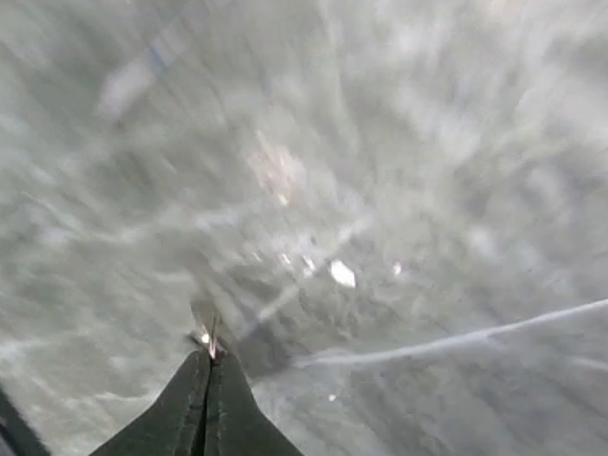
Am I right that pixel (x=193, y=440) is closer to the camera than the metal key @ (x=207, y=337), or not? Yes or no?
Yes
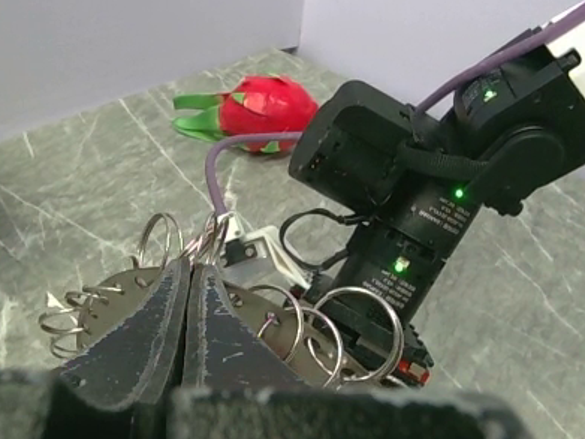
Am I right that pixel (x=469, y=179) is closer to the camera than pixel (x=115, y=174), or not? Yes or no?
Yes
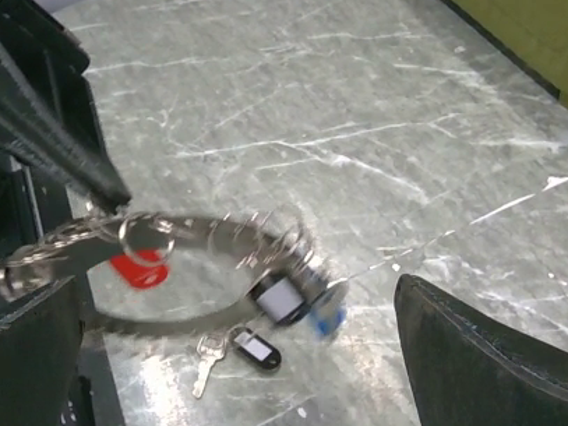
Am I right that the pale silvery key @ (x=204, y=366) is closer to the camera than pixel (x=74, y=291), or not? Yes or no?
No
